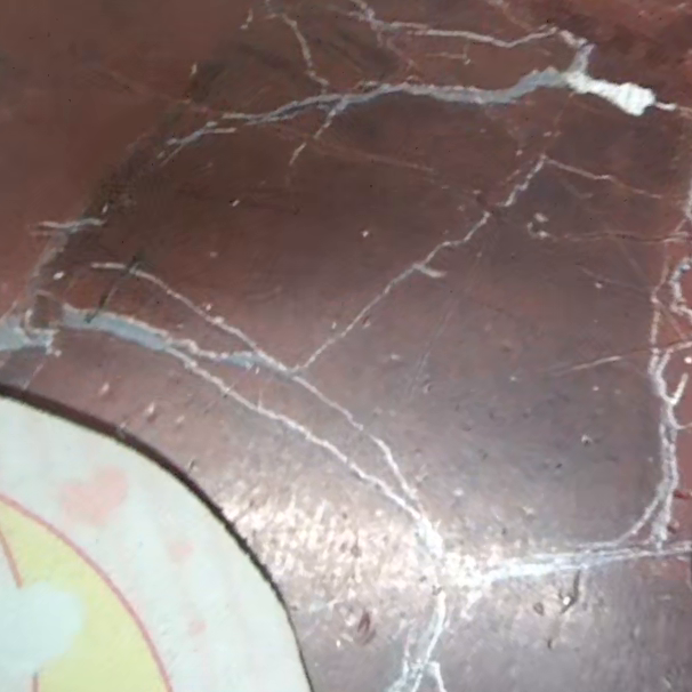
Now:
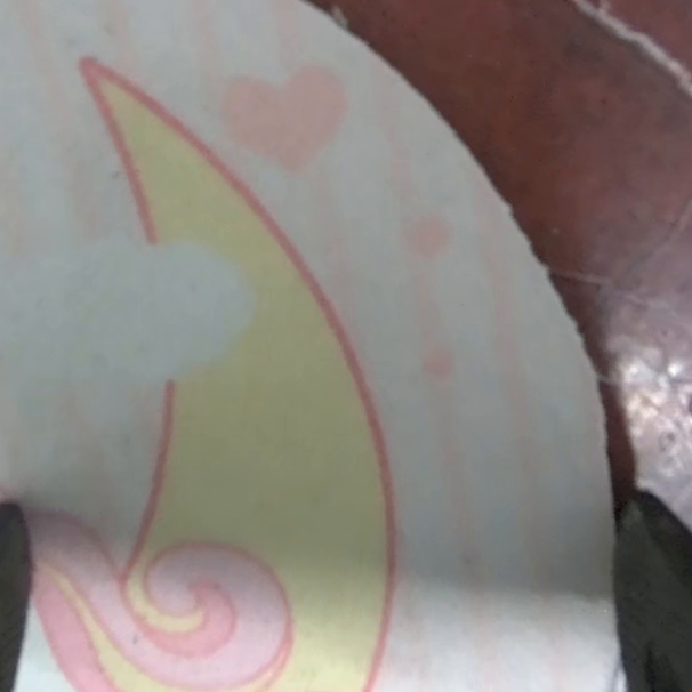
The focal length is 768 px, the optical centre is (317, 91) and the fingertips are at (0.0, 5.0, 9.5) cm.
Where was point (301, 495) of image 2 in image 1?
out of view
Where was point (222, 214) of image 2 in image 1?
[60, 561]
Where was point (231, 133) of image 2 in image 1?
[62, 512]
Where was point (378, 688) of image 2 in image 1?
out of view
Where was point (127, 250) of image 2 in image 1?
[3, 595]
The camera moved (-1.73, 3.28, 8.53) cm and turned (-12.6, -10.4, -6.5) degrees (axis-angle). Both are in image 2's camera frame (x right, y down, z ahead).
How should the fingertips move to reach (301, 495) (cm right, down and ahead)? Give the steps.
Same point in image 1: out of view, so can't triangulate
Depth by eye ≈ 9.4 cm
Right of the camera ≈ -0.2 cm
Down from the camera ≈ 4.6 cm
From the fingertips = (right, down, depth) - fingertips = (-0.2, 4.6, 9.4) - (0.0, 5.0, 9.5) = (-0.2, -0.4, -0.1) cm
Between the fingers? yes
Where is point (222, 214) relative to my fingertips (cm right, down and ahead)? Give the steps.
Same point in image 1: (60, 561)
Lens distortion: small, but non-square pixels can throw off triangulation
Depth by eye ≈ 8.6 cm
Right of the camera = (x - centre x) × depth / focal length = (222 - 317) × 8.6 / 768 = -1.1 cm
Down from the camera = (y - centre y) × depth / focal length = (214 - 91) × 8.6 / 768 = 1.4 cm
From the fingertips = (right, down, depth) - fingertips = (-1.1, 1.4, 8.6) - (0.0, 5.0, 9.5) = (-1.1, -3.6, -0.9) cm
Between the fingers? no
